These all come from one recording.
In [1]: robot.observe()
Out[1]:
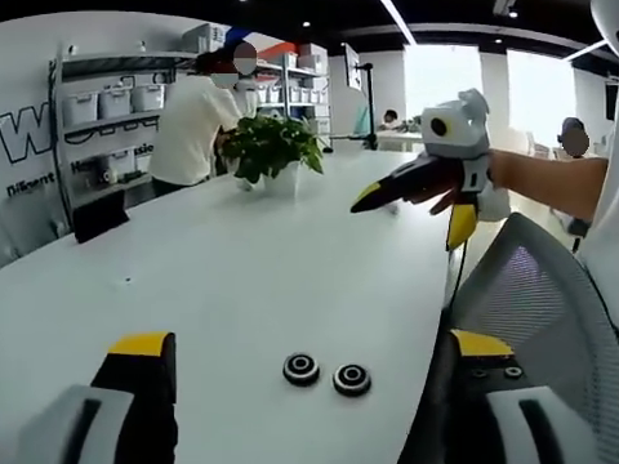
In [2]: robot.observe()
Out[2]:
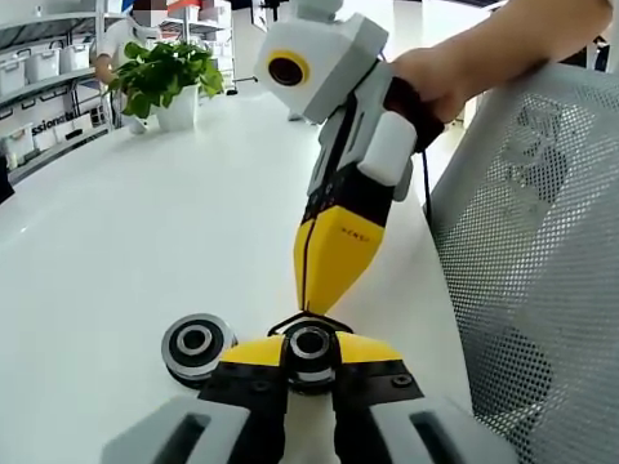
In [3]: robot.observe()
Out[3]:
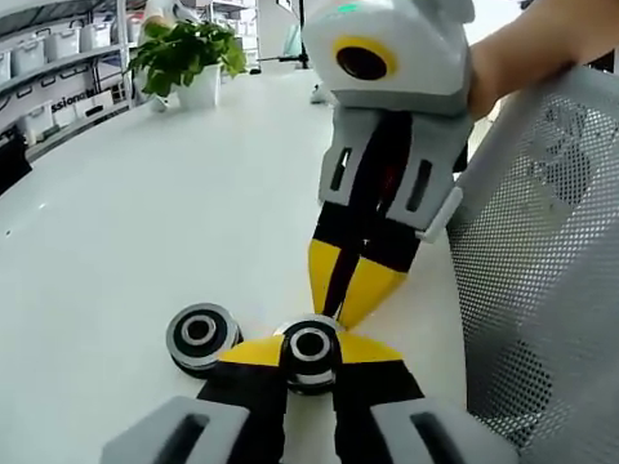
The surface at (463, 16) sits 7.3 cm from the camera.
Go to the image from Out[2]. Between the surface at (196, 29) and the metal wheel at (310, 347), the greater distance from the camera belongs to the surface at (196, 29).
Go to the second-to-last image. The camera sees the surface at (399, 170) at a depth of 11.6 cm.
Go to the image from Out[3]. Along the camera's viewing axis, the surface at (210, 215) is 25.1 cm out.
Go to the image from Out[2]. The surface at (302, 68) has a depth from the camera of 14.0 cm.
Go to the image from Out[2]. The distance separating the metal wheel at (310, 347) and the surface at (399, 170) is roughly 9.5 cm.
